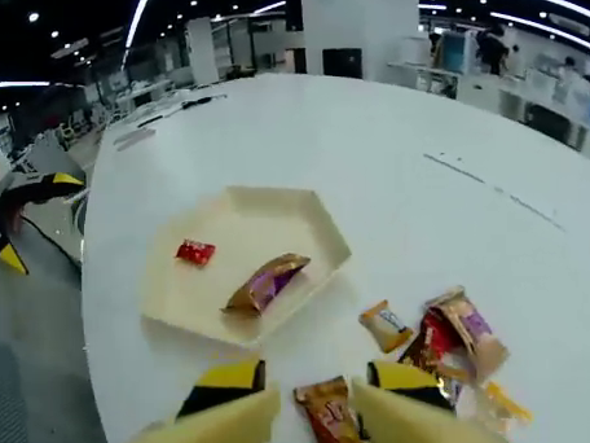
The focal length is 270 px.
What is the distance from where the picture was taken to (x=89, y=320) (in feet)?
0.755

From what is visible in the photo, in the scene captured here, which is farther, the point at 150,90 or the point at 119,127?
the point at 150,90

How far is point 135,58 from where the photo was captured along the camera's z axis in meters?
4.473

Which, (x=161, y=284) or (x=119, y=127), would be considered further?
(x=119, y=127)

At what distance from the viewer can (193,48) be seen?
194.14 inches

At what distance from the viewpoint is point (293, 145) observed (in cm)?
51.7

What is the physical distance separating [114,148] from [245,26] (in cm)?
601.6

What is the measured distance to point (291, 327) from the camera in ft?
0.691

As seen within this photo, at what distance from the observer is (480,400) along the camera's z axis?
0.126 meters

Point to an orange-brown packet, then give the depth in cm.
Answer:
[267, 283], 22.1 cm

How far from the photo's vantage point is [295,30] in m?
2.989

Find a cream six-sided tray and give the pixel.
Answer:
(186, 293)

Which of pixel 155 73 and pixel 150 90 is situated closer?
pixel 150 90

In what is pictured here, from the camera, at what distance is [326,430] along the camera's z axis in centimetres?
12.9

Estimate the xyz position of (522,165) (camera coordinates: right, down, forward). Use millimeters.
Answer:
(459, -128, 406)

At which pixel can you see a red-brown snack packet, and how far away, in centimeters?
[337,433], 12.6 centimeters

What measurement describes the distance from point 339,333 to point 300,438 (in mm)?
89

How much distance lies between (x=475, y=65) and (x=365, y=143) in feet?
7.283

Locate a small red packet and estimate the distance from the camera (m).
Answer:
(193, 253), 0.275 m

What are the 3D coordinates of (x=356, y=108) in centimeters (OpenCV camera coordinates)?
(17.1, -32.9, 72.4)

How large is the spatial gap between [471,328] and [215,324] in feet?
0.687
